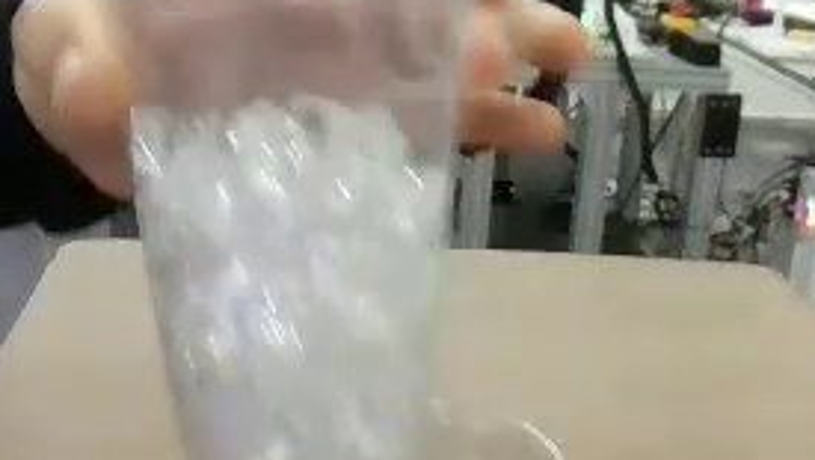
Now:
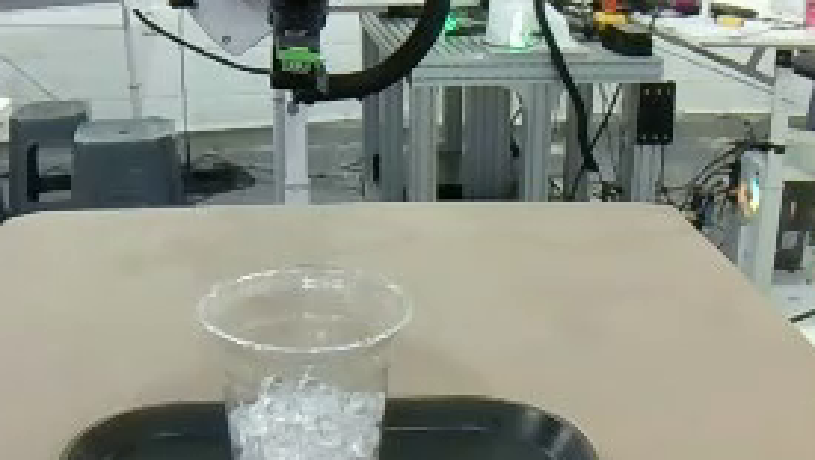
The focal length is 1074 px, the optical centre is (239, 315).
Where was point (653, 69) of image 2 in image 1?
[720, 80]
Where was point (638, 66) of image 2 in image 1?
[706, 76]
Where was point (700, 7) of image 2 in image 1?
[772, 18]
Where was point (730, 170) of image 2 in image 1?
[789, 185]
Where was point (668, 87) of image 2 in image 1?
[734, 100]
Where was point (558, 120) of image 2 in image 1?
[619, 124]
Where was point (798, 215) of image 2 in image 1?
out of view
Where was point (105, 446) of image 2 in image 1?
out of view
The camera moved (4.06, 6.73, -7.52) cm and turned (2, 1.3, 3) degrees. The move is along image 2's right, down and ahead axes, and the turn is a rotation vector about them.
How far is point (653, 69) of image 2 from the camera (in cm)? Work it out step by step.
Same point in image 1: (720, 80)
Lens distortion: too large to triangulate
Depth by eye ≈ 233.4 cm
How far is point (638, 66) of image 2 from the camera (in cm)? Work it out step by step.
Same point in image 1: (706, 76)
Lens distortion: too large to triangulate
Depth by eye ≈ 233.6 cm
